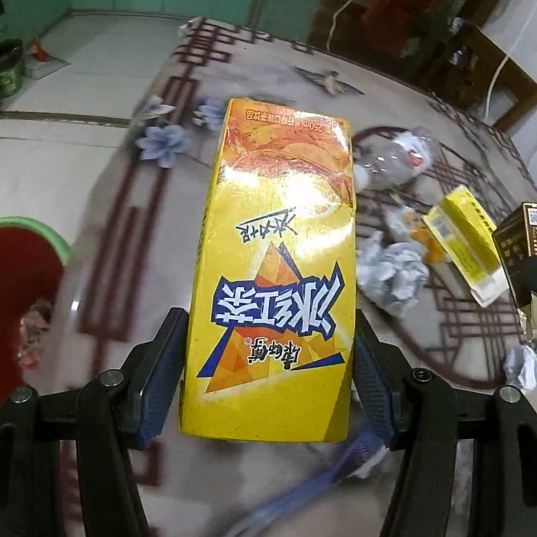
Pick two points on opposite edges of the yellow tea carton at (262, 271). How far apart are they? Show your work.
Real span ≈ 5.4 cm
Edges: (197, 265), (354, 280)
Span in pixels = sqrt((354 - 197)^2 + (280 - 265)^2) = 158 px
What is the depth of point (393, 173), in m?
0.368
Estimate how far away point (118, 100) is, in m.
1.417
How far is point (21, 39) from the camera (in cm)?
126.1
